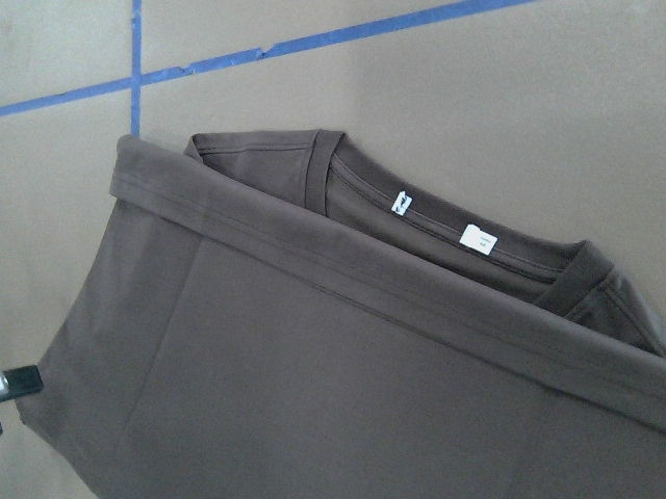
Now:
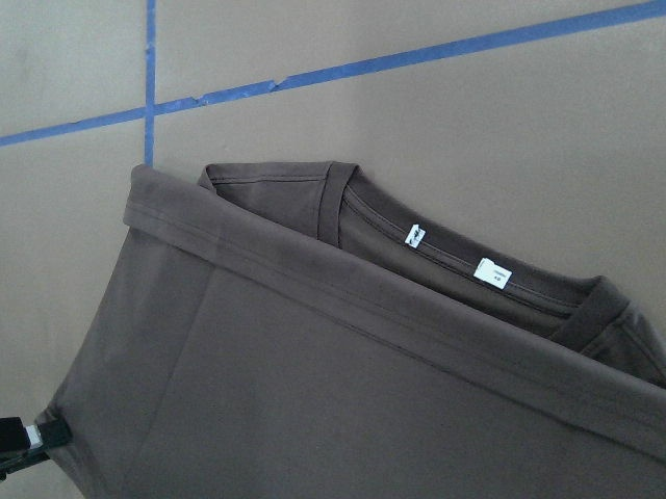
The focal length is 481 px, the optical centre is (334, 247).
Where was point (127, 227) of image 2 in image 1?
[114, 198]
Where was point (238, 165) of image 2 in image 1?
[225, 135]
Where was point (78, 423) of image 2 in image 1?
[66, 395]
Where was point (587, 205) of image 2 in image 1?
[573, 170]
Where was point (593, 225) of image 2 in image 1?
[579, 189]
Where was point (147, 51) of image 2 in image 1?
[133, 20]
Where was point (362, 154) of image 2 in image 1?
[349, 121]
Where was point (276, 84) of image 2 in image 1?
[263, 52]
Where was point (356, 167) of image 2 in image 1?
[343, 135]
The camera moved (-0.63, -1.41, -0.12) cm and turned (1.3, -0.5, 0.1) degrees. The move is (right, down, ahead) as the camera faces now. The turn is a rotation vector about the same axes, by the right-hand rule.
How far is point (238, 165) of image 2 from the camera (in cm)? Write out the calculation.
Same point in image 1: (225, 135)
Lens distortion: small
Without the rotation = (225, 135) rotated by (-1.3, 0.5, -0.1) degrees = (230, 147)
Disparity in y = 147 - 165 = -18 px
Pixels from centre = 147 - 247 = -100 px
Depth = (focal length · move down - pixels from centre · move ahead) / disparity = (481 · (-1.41) - (-100) · (-0.12)) / (-18) = (-678.21 - 12) / (-18) = -690.21 / (-18) = 38.3 cm
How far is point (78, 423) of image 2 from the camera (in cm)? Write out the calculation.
Same point in image 1: (66, 395)
Lens distortion: small
Without the rotation = (66, 395) rotated by (-1.3, 0.5, -0.1) degrees = (70, 407)
Disparity in y = 407 - 423 = -16 px
Pixels from centre = 407 - 247 = 160 px
Depth = (focal length · move down - pixels from centre · move ahead) / disparity = (481 · (-1.41) - 160 · (-0.12)) / (-16) = (-678.21 - (-19.2)) / (-16) = -659.01 / (-16) = 41.2 cm
